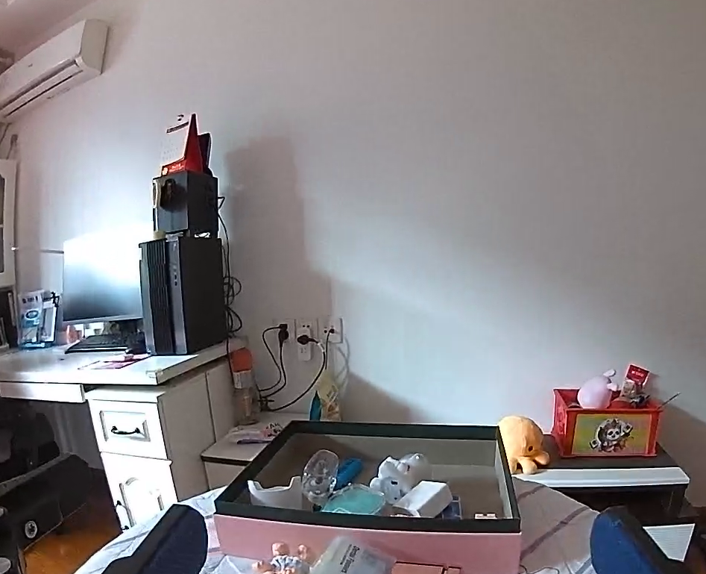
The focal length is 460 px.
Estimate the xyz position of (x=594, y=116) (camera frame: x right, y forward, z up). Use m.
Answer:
(0.799, 1.360, 0.629)

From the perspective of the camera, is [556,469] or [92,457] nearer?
[556,469]

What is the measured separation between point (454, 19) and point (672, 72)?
0.828 metres

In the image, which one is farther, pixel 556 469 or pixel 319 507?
pixel 556 469

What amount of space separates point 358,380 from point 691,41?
6.147ft

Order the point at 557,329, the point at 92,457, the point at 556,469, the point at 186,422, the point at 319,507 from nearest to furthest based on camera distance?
the point at 319,507, the point at 556,469, the point at 186,422, the point at 557,329, the point at 92,457

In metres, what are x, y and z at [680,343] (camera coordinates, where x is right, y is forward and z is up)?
(1.119, 1.287, -0.143)

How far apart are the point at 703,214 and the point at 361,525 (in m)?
1.596

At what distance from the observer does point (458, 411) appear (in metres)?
1.478

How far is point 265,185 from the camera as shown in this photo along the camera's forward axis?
1.626 meters

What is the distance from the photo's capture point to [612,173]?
4.428 feet

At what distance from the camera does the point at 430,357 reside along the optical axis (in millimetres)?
1499

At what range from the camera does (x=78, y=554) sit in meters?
1.300

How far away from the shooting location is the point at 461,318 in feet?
4.836

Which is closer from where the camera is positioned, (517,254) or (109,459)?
(109,459)

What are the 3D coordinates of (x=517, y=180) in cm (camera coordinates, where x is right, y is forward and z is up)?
(52.5, 142.7, 36.8)

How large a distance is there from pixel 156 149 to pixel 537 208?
1480mm

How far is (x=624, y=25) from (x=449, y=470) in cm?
172.5

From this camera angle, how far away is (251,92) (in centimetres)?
164.4

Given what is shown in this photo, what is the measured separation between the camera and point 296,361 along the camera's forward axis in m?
1.588

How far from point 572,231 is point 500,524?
1.277 meters

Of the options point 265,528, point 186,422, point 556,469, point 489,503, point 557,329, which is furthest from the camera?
point 557,329

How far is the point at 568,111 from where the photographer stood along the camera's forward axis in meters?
1.383
